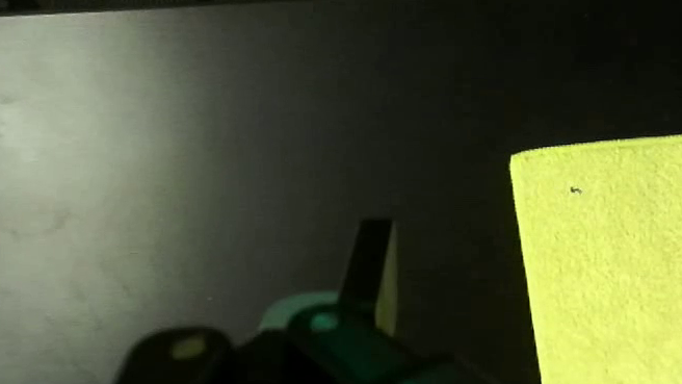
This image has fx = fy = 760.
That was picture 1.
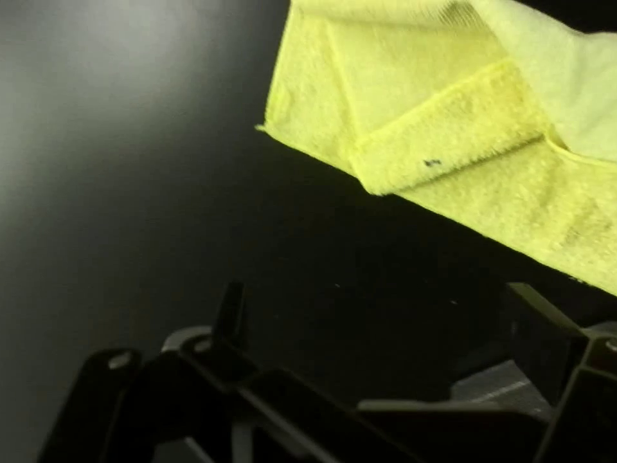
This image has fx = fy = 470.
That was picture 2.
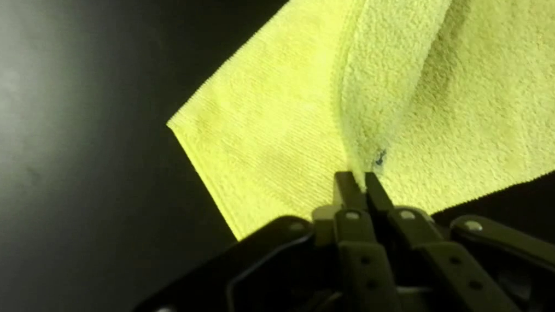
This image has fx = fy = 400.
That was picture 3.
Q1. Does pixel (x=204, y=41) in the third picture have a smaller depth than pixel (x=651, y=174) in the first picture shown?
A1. Yes.

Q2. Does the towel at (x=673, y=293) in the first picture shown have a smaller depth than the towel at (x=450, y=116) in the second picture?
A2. No.

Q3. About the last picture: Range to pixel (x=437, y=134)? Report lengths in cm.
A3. 20.9 centimeters.

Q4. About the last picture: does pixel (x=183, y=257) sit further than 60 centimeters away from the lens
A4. No.

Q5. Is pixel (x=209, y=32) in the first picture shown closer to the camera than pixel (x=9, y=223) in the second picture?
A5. No.

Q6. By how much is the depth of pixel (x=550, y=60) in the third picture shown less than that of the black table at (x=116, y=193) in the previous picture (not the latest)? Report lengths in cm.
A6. 21.0 centimeters.

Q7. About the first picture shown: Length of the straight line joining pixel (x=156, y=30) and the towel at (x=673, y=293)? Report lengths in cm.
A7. 43.0 centimeters.

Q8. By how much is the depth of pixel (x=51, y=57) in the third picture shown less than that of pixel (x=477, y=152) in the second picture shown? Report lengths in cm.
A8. 4.8 centimeters.

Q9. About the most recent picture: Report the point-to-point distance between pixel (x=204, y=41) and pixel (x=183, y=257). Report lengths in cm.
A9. 15.6 centimeters.

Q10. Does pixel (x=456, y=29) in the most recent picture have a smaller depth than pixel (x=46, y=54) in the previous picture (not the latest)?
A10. Yes.

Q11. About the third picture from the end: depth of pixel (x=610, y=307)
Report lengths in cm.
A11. 57.4 centimeters.

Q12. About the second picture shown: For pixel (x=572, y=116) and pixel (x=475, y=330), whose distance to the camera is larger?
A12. Pixel (x=475, y=330).

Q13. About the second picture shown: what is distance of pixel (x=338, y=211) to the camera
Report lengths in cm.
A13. 35.1 centimeters.

